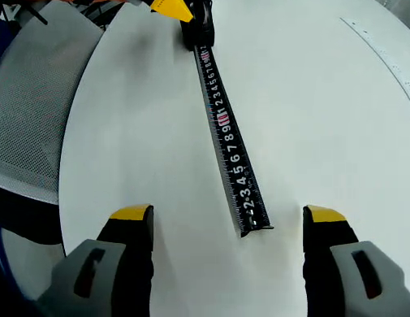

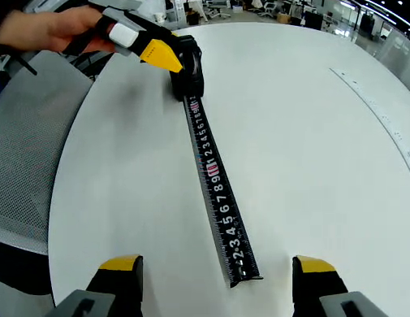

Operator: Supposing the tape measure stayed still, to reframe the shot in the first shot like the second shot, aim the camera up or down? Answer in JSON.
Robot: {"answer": "up"}
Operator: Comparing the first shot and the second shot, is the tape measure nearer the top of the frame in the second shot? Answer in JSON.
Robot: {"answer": "no"}
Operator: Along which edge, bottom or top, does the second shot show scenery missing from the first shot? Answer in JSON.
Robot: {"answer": "top"}
